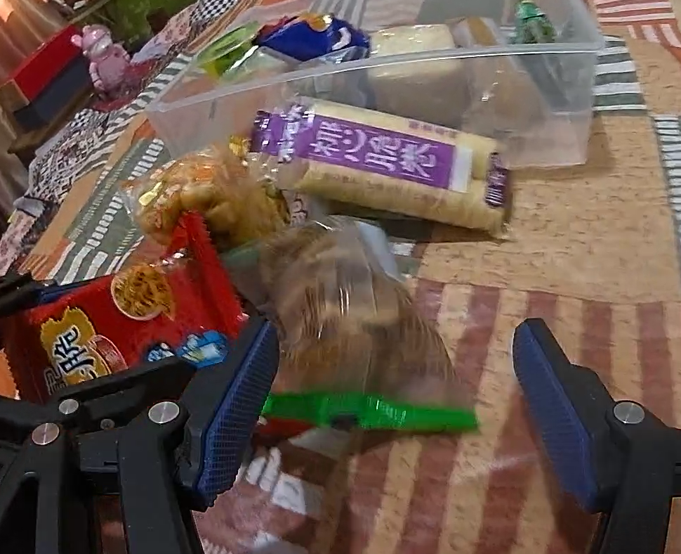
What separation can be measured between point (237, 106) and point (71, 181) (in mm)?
760

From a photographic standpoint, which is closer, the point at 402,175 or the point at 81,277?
the point at 402,175

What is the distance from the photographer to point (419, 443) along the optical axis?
0.137 metres

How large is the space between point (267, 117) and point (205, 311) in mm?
97

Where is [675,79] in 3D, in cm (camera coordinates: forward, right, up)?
(19.3, 21.1, 12.0)

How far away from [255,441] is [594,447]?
12.7 cm

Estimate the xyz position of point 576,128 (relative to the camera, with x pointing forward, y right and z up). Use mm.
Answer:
(183, 116, 72)

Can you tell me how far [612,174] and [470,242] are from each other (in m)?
0.087

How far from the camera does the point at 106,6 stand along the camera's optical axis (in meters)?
1.275

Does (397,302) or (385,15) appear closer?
(397,302)

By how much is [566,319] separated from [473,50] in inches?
4.80

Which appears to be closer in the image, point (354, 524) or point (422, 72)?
point (354, 524)

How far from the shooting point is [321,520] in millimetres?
134

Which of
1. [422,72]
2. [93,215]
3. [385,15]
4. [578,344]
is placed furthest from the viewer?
[93,215]

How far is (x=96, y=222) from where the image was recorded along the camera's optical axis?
0.339 metres

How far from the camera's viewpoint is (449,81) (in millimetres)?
179

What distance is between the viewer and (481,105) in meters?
0.186

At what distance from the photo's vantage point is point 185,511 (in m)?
0.063

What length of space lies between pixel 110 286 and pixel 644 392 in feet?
0.645

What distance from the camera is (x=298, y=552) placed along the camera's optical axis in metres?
0.129

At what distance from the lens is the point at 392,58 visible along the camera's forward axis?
0.587 ft

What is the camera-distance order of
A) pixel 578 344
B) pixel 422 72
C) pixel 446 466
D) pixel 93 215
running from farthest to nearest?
pixel 93 215, pixel 422 72, pixel 578 344, pixel 446 466

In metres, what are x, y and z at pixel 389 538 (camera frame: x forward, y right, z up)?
(0.121, 0.013, -0.084)
